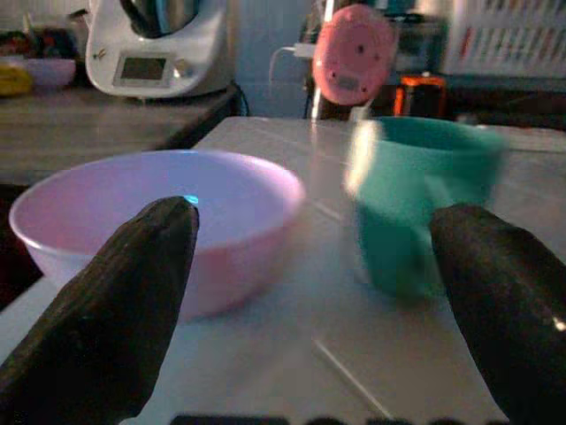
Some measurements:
Input: Depth of the surface at 180,202 from the viewer, in centimeters? No need to be exact. Just the number.
Output: 9
Input: The surface at 504,254 — depth, in centimeters? No need to be exact. Just the number.
Output: 7
Input: Which lies at a shorter distance from the camera: the surface at 390,186 or the surface at 482,61?
Output: surface at 390,186
Input: If I'm looking through this camera, how far away is the surface at 294,364, in centimeters? No need to be exact. Just the number.
Output: 17
Input: Looking at this photo, what's the depth of the surface at 551,193, in centimeters? No need to be exact. Just the number.
Output: 38
Input: Guess how far the surface at 493,268 is from the lens. [centimeters] No need to be exact. Just the number.
Output: 7
Input: Can you estimate how far the surface at 493,268 is from the surface at 482,61, in centimeters? No need to be exact. Just the number.
Output: 67
